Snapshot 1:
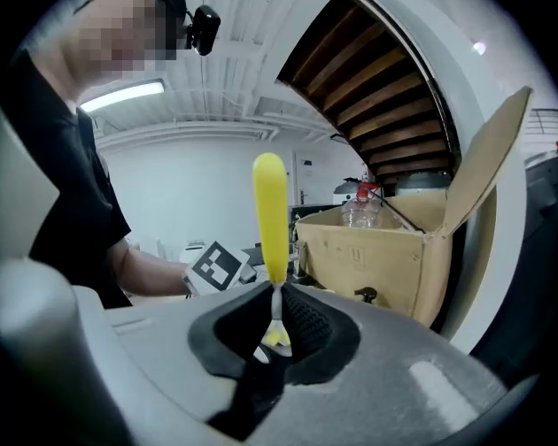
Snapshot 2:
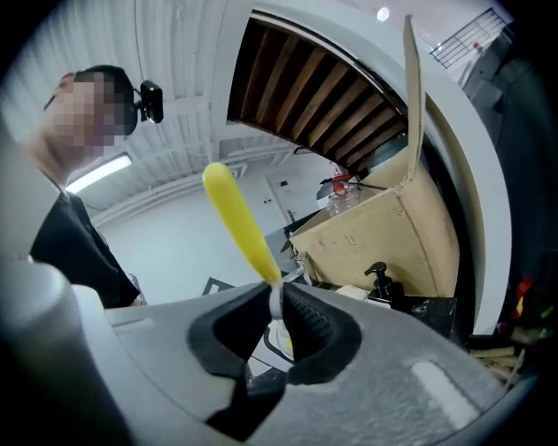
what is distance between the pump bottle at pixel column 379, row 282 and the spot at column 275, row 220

About 2.58 m

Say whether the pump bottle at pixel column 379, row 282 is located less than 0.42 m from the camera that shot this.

Yes

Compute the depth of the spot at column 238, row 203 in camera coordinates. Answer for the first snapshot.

About 2.40 m

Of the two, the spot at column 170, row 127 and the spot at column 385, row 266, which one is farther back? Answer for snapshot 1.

The spot at column 170, row 127

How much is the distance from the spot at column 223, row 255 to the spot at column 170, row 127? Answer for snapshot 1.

About 2.63 m

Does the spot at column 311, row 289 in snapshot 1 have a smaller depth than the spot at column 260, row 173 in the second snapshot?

Yes

